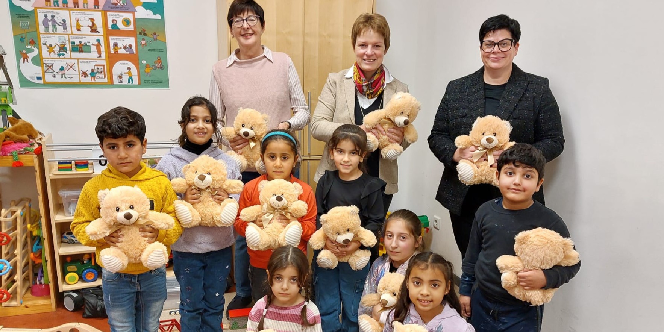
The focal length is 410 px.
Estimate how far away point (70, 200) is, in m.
2.645
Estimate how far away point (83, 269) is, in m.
2.721
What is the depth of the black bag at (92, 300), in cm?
259.0
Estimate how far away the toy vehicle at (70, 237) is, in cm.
271.7
